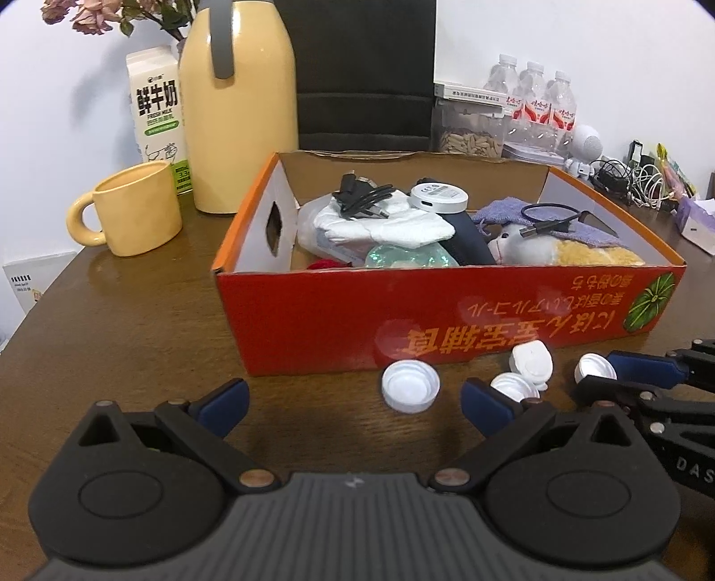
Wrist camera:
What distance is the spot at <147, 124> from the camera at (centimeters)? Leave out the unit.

34.1

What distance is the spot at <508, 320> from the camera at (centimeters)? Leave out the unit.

16.6

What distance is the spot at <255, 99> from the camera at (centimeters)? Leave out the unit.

28.6

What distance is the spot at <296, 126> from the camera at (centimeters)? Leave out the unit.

35.3

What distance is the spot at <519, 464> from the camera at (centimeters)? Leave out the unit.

5.9

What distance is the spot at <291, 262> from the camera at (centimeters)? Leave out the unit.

26.8

